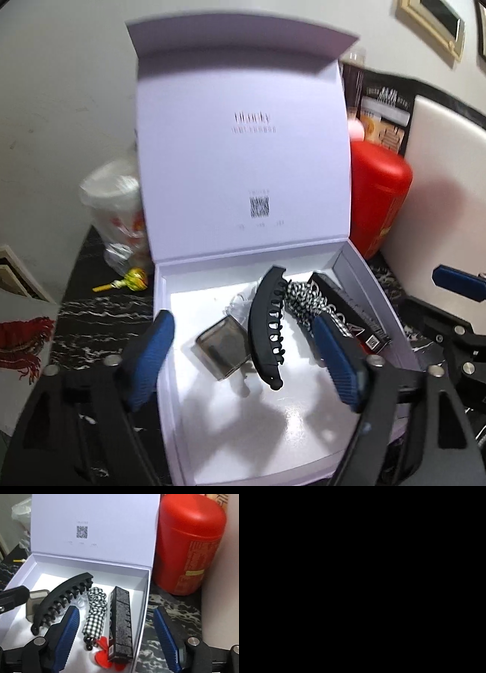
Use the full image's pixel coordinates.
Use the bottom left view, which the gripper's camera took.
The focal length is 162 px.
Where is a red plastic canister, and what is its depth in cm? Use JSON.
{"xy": [189, 542], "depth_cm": 18.6}
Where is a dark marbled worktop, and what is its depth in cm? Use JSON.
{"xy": [148, 644], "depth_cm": 21.2}
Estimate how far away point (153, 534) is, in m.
0.221
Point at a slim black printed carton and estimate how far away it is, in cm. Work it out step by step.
Position in the image: (121, 623)
Opposite edges: (109, 625), (131, 625)
Apparent size = 131 - 109 = 22 px
Physical size ≈ 2.9 cm
Depth = focal length × physical size / apparent size = 162 × 2.9 / 22 = 21.4 cm
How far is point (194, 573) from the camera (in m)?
0.219
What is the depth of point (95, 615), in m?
0.205
